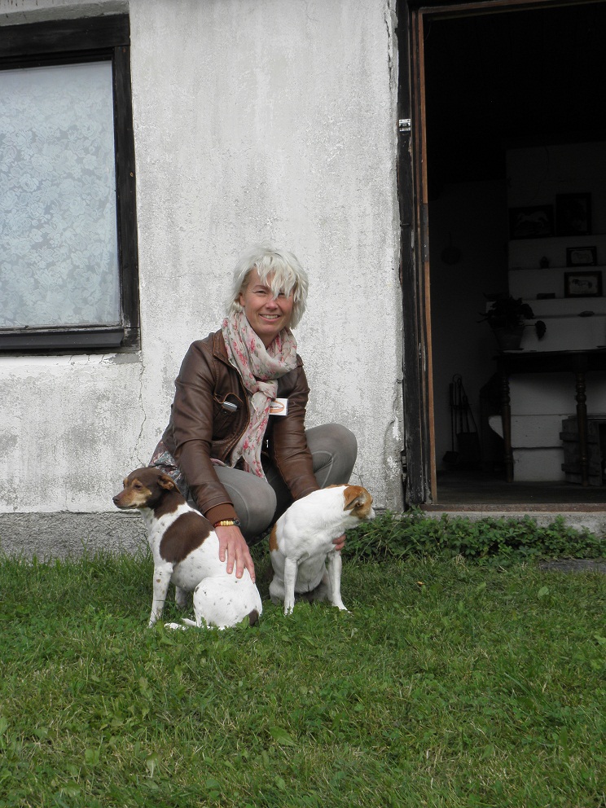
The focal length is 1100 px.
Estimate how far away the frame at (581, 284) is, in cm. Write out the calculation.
Opposite edges: (563, 284), (602, 284)
True size ≈ 21.6 cm
Size in the image = 602 - 563 = 39 px
Depth = focal length × true size / size in the image = 1100 × 21.6 / 39 = 609.2 cm
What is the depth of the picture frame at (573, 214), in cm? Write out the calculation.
Opposite edges: (573, 192), (573, 236)
True size ≈ 24.2 cm
Size in the image = 236 - 192 = 44 px
Depth = focal length × true size / size in the image = 1100 × 24.2 / 44 = 605.0 cm
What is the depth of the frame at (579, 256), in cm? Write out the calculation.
Opposite edges: (566, 257), (597, 256)
True size ≈ 17.4 cm
Size in the image = √((597 - 566)² + (257 - 256)²) = 31 px
Depth = focal length × true size / size in the image = 1100 × 17.4 / 31 = 617.4 cm
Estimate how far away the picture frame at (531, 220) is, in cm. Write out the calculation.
Opposite edges: (508, 221), (554, 221)
True size ≈ 25.8 cm
Size in the image = 554 - 508 = 46 px
Depth = focal length × true size / size in the image = 1100 × 25.8 / 46 = 617.0 cm
